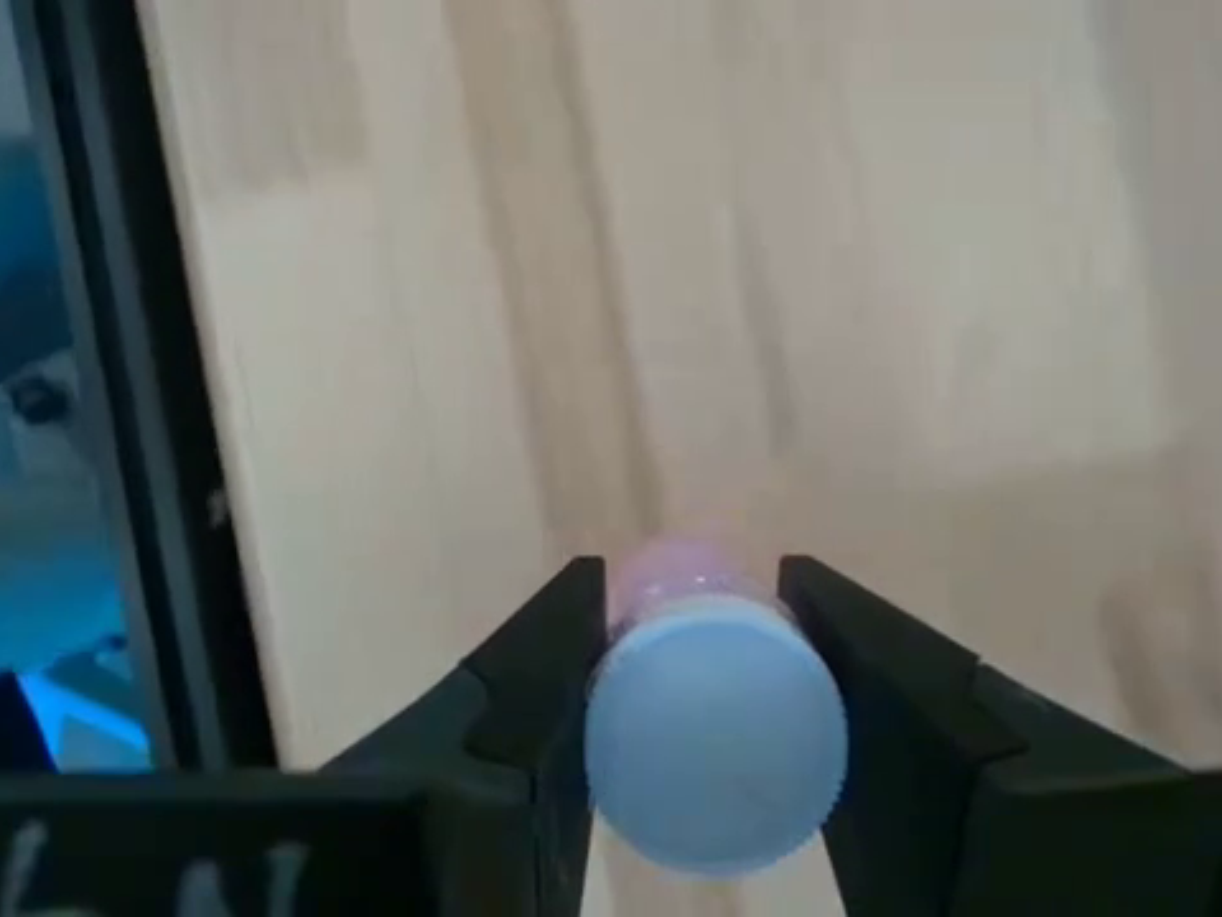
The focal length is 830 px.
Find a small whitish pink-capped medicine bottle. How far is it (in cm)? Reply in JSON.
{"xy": [686, 722], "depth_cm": 7.6}
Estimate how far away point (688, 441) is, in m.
0.16
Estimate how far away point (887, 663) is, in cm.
7.6
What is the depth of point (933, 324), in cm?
15.4
